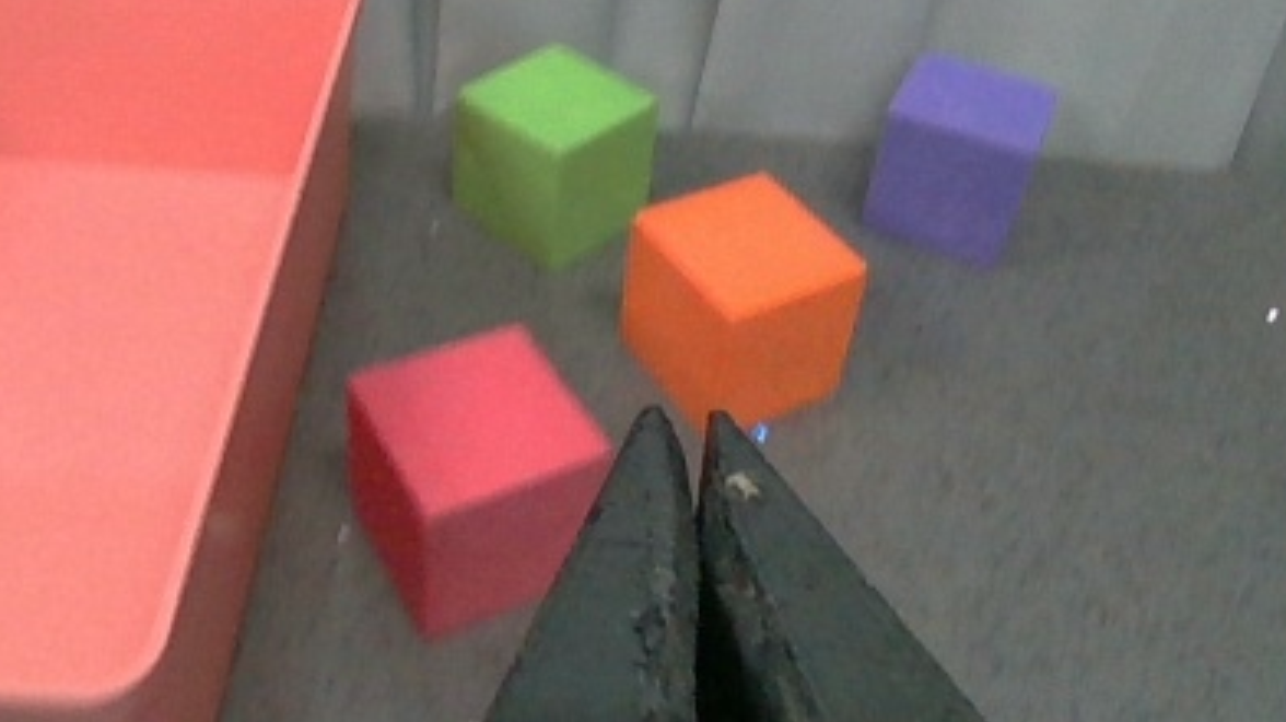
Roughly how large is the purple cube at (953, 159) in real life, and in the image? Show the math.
Actual size ~ 8.3 cm
Edge pixels: (924, 243), (987, 67)
Size in the image = sqrt((987 - 924)**2 + (243 - 67)**2) = 187 px
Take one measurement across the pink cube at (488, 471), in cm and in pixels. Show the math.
Actual size ~ 8.1 cm
Edge pixels: (363, 517), (600, 431)
Size in the image = sqrt((600 - 363)**2 + (517 - 431)**2) = 252 px
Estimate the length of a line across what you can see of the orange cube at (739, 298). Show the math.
Actual size ~ 8.8 cm
Edge pixels: (624, 298), (861, 298)
Size in the image = 861 - 624 = 237 px
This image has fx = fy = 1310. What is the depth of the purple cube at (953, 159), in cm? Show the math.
Depth = focal length * actual size / size in the image = 1310 * 8.3 / 187 = 58.1 cm
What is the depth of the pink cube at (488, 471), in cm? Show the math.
Depth = focal length * actual size / size in the image = 1310 * 8.1 / 252 = 42.1 cm
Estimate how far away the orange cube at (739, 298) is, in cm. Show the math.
Depth = focal length * actual size / size in the image = 1310 * 8.8 / 237 = 48.6 cm
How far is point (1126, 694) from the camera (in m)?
0.398
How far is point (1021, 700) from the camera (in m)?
0.394
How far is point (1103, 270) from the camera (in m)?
0.578
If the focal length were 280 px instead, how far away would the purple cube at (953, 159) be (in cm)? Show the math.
Depth = focal length * actual size / size in the image = 280 * 8.3 / 187 = 12.4 cm
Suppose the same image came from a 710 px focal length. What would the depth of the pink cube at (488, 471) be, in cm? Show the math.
Depth = focal length * actual size / size in the image = 710 * 8.1 / 252 = 22.8 cm
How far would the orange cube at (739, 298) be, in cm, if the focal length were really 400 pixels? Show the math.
Depth = focal length * actual size / size in the image = 400 * 8.8 / 237 = 14.9 cm
